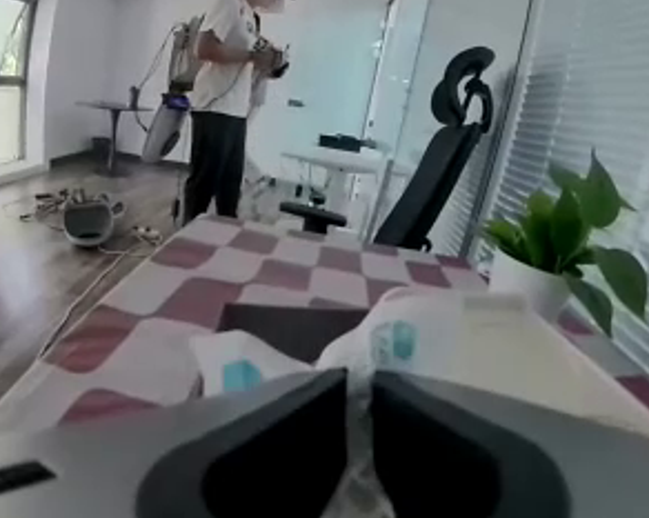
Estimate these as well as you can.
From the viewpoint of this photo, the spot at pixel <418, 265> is 53.8 cm away.
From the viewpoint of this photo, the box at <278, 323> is 25.6 cm away.
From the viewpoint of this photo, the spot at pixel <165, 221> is 253.8 cm away.
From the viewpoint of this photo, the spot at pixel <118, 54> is 327.6 cm away.
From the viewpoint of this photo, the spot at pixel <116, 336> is 26.6 cm away.
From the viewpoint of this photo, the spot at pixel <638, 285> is 21.8 cm away.
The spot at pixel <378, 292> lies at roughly 43.0 cm from the camera.
